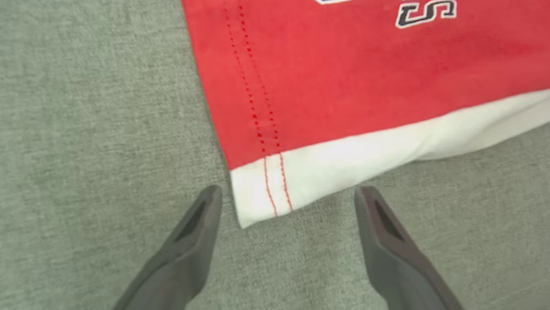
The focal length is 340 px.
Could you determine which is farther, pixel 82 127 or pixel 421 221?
pixel 421 221

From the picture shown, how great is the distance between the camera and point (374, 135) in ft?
0.364

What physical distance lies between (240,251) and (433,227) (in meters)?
0.069

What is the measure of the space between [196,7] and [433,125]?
0.290 feet

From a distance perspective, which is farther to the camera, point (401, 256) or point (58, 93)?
point (58, 93)

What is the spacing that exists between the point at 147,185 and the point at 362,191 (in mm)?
62

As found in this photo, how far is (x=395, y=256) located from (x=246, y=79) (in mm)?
68

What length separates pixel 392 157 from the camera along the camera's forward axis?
112 millimetres

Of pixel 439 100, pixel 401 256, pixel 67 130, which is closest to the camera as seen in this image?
pixel 401 256

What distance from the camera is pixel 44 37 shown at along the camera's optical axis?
9.9 centimetres

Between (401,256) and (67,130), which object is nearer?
(401,256)

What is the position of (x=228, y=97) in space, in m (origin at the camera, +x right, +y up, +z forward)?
(-0.014, 0.018, 0.106)

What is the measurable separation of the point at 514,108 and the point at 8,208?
168mm

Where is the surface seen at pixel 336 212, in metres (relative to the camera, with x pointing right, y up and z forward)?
(0.021, -0.019, 0.113)

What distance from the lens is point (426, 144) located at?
11.4 centimetres

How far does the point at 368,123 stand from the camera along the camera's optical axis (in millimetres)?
112

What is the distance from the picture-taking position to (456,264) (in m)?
0.119

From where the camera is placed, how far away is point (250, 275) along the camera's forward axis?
0.102 m

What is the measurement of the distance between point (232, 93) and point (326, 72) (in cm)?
3.2

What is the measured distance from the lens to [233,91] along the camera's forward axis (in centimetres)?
10.6

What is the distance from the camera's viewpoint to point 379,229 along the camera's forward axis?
0.082 m

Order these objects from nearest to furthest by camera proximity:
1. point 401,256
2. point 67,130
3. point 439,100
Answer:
point 401,256, point 67,130, point 439,100

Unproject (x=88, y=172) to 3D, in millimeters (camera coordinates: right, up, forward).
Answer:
(-52, -5, 95)
